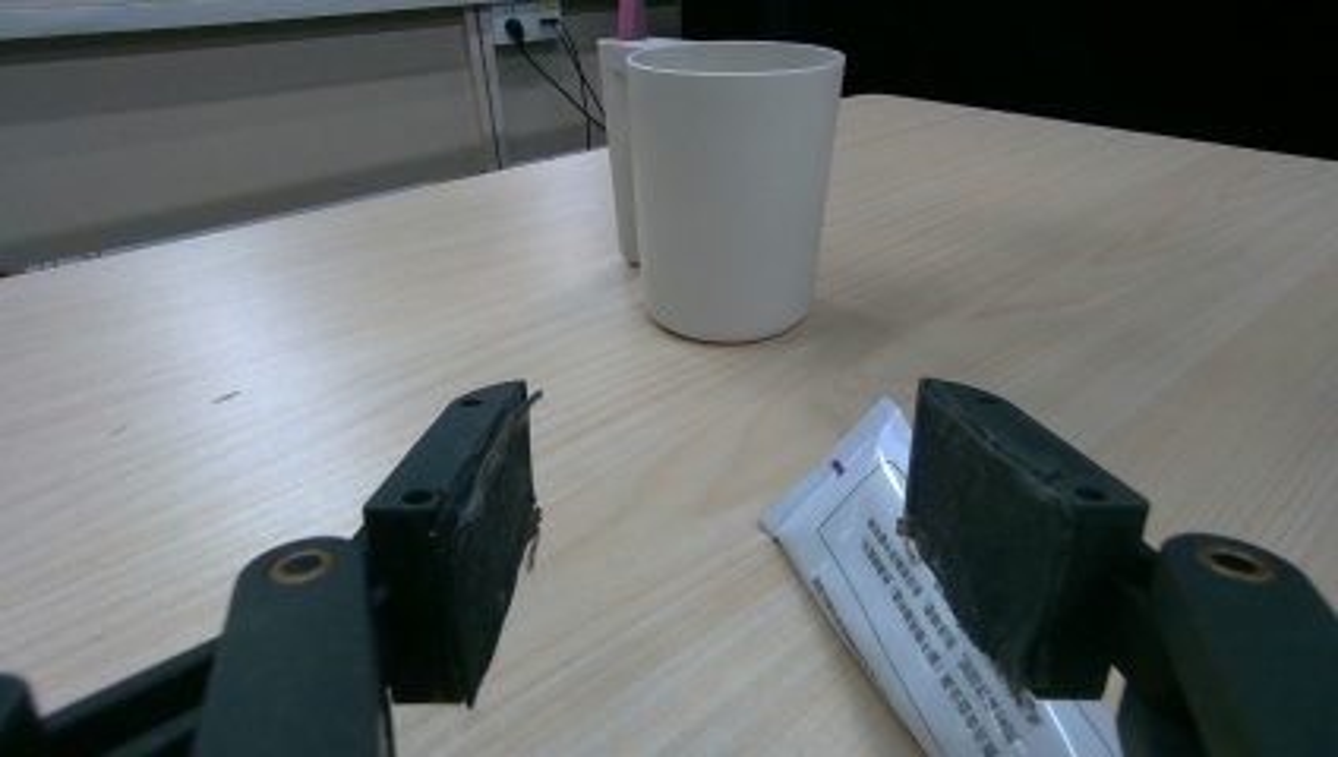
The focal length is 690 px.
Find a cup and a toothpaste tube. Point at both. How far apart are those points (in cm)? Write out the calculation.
Cup: at (730, 102), depth: about 20.4 cm
Toothpaste tube: at (875, 591), depth: about 13.5 cm
Offset across the image: about 12.7 cm
Depth offset = 20.4 - 13.5 = 6.9 cm
Total distance = sqrt(offset across the image^2 + depth offset^2) = sqrt(12.7^2 + 6.9^2) = 14.5 cm
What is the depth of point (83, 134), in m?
1.009
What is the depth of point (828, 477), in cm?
16.4
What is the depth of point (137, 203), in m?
1.084
